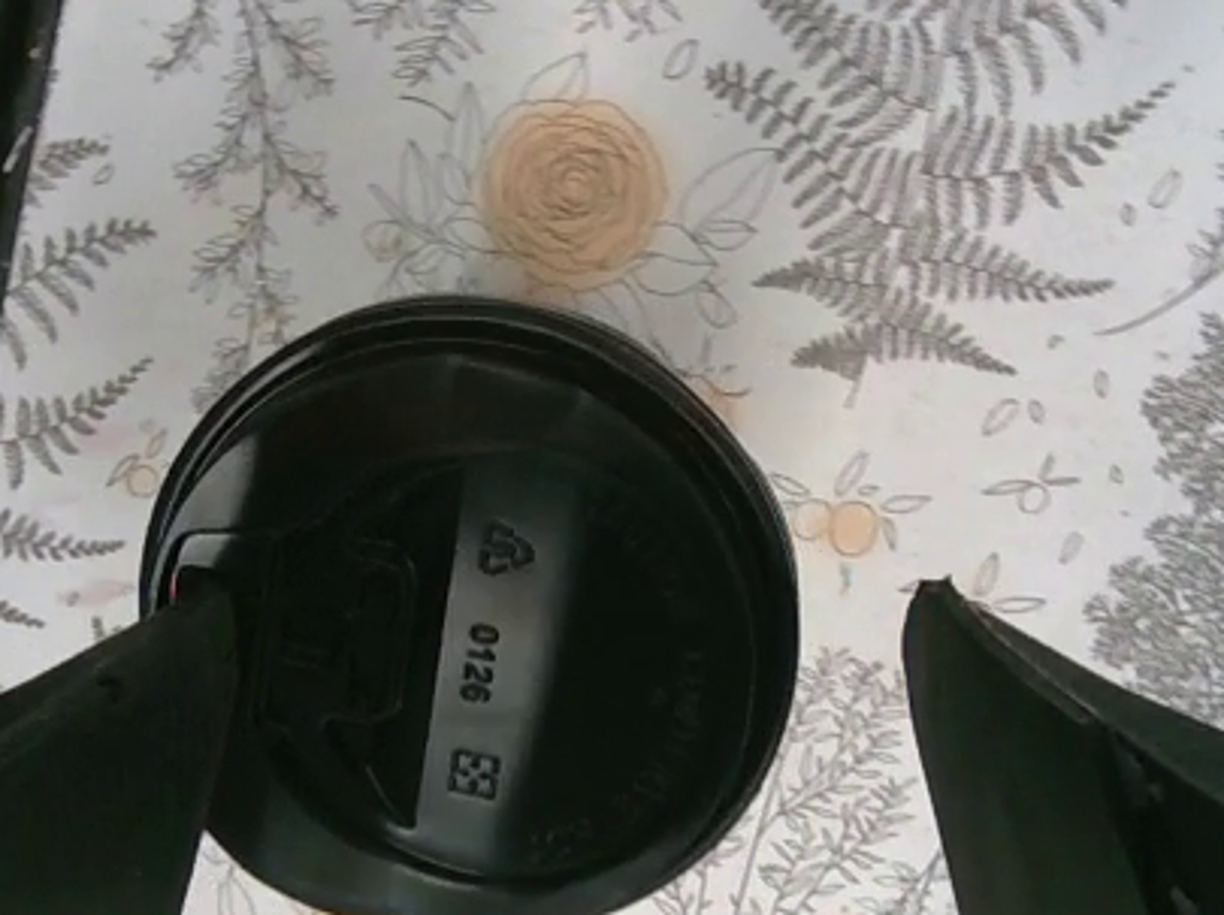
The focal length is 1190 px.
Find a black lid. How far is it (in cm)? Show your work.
Position in the image: (509, 566)
Endpoints: (250, 681), (780, 523)
Apparent span = sqrt((780 - 250)^2 + (681 - 523)^2) = 553 px
Physical span ≈ 7.0 cm
Distance = focal length * physical span / apparent span = 1190 * 7.0 / 553 = 15.1 cm
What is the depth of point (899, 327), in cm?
26.3
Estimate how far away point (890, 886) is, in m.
0.290
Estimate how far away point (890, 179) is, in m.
0.256
